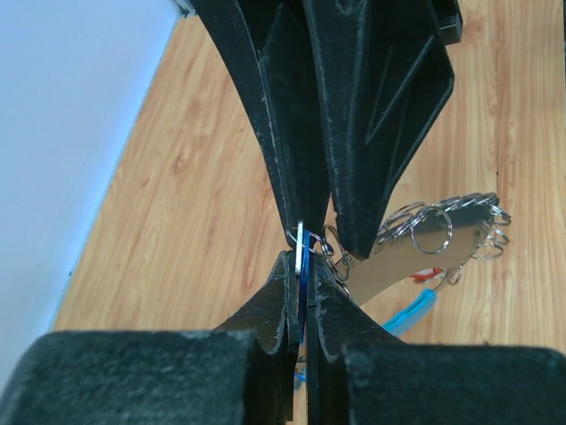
- How far off is the spot at pixel [252, 282] from whoever took this picture (centimetres)?
- 50.3 cm from the camera.
- Is the spot at pixel [552, 138] nearer to the camera than the spot at pixel [252, 95], or the other way round?
- It's the spot at pixel [252, 95].
- By how much does the camera's distance to the spot at pixel [53, 235] exceed its distance to the spot at pixel [366, 35] (centimetres)?
- 56.1 cm farther.
- distance from camera to the spot at pixel [138, 323] (centimetres)?
- About 56.0 cm from the camera.
- the depth at the spot at pixel [65, 181] (centimetres)?
- 68.0 cm from the camera.
- Between the spot at pixel [53, 235] and the spot at pixel [366, 35], what's the distance (centimetres)?
- ~70.0 cm
- The spot at pixel [252, 95] is how far from the spot at pixel [252, 282] (centimetres)?
- It's about 39.6 cm.
- Give the 3D distance separating the spot at pixel [138, 323] and the spot at pixel [65, 181]. Give it in centimetres.
- About 29.6 cm.
